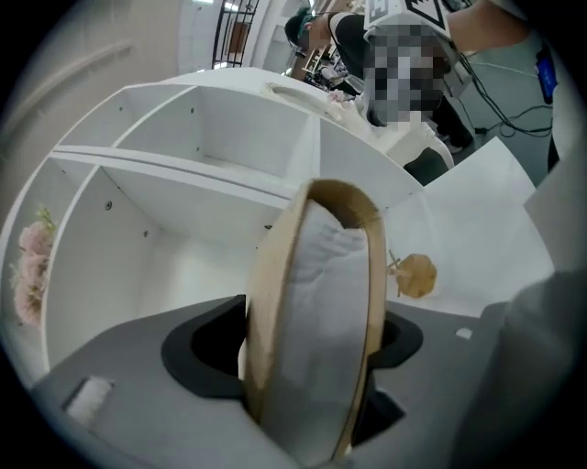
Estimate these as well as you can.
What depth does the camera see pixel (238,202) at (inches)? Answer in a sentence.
Relative to the camera, pixel (238,202) sits at a depth of 5.6in.

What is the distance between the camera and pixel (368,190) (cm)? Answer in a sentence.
Looking through the camera, pixel (368,190) is about 49.6cm away.

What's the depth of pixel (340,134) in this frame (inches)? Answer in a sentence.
The camera sees pixel (340,134) at a depth of 12.3in.

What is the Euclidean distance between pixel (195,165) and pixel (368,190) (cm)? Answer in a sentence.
Measured in 3D, the distance from pixel (195,165) to pixel (368,190) is 55.1cm.

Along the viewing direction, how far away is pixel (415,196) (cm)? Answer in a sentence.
Seen from the camera, pixel (415,196) lies at a depth of 44.7cm.

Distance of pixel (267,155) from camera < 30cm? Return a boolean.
False

